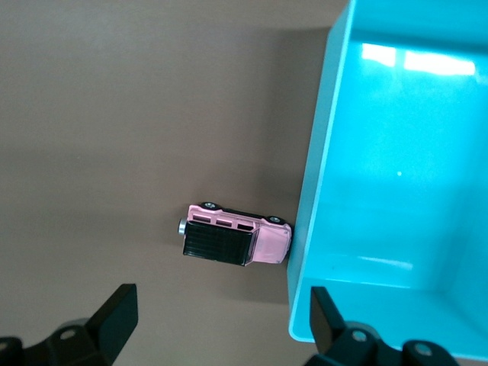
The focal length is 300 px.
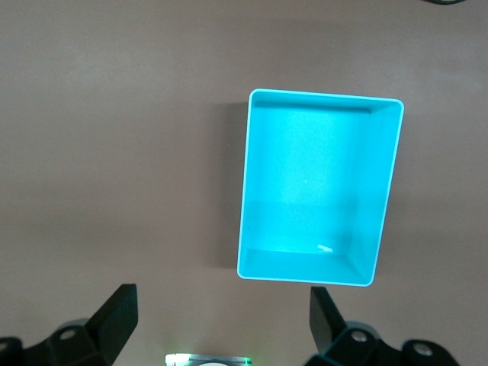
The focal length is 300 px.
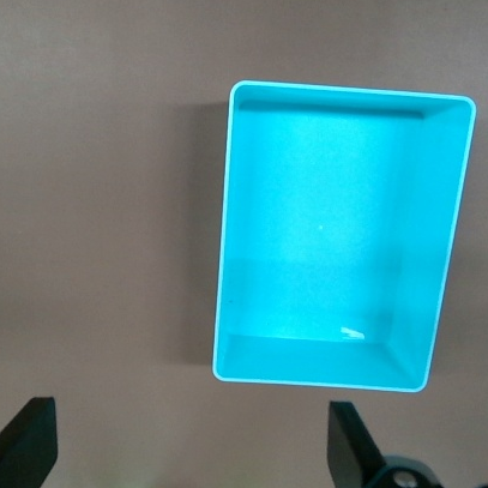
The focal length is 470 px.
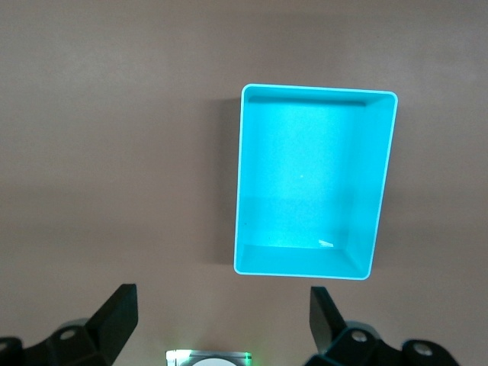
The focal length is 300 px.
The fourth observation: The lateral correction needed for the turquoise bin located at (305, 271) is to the right.
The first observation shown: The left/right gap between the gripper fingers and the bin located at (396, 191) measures 187 mm right.
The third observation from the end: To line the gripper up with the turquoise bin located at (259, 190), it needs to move 42 mm right.
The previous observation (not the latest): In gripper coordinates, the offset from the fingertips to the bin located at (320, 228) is 131 mm right, 27 mm up and 415 mm forward.
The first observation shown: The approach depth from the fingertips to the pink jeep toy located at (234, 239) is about 142 mm.
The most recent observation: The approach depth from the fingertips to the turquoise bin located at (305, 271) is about 354 mm.
